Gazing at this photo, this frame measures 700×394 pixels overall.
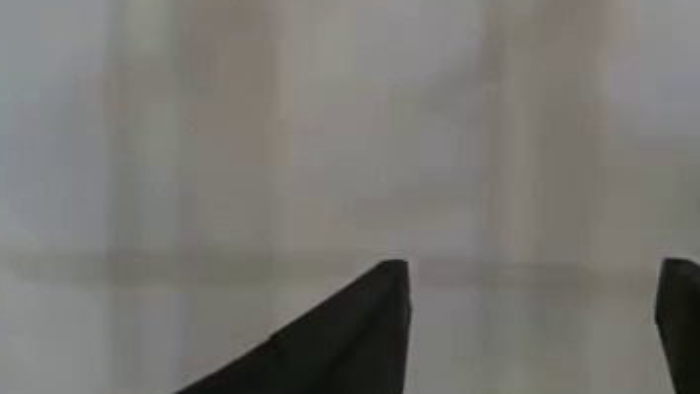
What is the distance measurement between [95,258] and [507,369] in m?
0.090

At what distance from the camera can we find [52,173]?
0.144 metres

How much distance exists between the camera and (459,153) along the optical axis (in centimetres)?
12.8

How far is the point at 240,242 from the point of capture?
0.139 meters

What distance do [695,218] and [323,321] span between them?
8.4 cm

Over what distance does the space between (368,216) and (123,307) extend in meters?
0.056

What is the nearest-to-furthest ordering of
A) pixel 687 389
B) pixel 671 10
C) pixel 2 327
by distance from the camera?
pixel 687 389 → pixel 671 10 → pixel 2 327

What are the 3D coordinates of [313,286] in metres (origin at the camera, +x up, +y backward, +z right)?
(-0.019, -0.138, -0.007)

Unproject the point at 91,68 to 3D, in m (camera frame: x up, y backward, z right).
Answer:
(0.026, -0.138, -0.051)

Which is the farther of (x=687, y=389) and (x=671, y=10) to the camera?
(x=671, y=10)

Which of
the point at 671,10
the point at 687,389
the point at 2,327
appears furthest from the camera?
the point at 2,327

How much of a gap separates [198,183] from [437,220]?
50 millimetres

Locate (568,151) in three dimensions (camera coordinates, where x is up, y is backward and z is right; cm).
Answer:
(0.9, -12.4, 4.4)

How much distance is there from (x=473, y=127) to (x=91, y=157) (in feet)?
0.258

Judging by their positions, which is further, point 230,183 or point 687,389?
point 230,183

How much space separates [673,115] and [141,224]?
11.1cm

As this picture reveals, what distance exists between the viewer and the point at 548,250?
128 mm

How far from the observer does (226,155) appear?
0.447 feet

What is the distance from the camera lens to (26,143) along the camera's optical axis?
5.65 inches

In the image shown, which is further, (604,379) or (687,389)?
(604,379)

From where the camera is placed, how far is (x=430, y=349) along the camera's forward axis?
0.445ft

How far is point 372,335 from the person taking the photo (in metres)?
0.082

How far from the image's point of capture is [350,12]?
127mm
